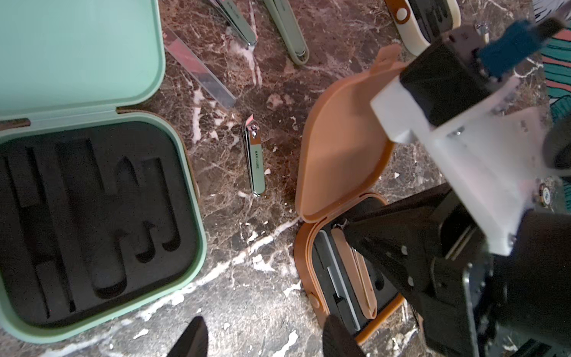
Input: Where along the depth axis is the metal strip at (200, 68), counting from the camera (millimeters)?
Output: 196 mm
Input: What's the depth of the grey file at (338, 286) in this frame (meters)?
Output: 0.225 m
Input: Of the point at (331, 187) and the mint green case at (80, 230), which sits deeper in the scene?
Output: the point at (331, 187)
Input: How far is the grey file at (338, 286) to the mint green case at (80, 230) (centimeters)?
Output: 19.4 cm
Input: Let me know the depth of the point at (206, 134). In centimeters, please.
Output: 19.3 cm
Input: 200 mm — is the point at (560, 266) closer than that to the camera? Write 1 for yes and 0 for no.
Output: 1
